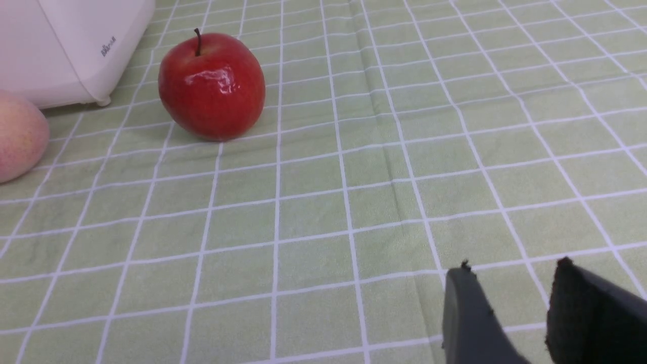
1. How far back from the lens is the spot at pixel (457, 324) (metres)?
0.088 metres
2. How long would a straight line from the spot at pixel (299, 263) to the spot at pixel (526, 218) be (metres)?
0.137 metres
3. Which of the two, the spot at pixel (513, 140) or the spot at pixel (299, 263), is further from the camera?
The spot at pixel (513, 140)
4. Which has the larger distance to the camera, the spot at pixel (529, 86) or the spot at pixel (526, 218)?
The spot at pixel (529, 86)
